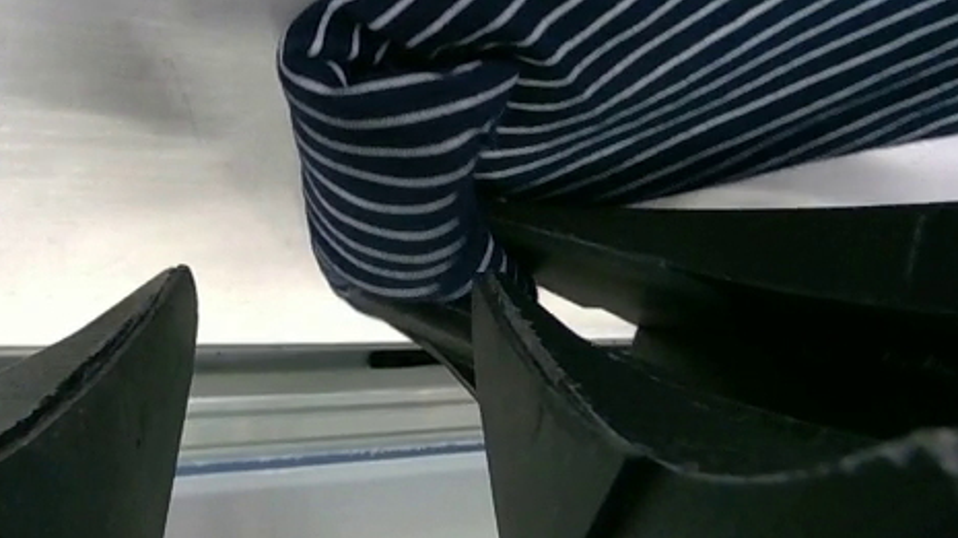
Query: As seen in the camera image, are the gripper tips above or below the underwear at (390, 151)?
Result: In the camera image, the gripper tips are below the underwear at (390, 151).
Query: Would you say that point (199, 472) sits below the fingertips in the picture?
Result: Yes.
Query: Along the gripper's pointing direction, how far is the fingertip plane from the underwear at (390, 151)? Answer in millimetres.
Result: About 18 mm.
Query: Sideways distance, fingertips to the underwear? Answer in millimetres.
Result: Roughly 9 mm right.
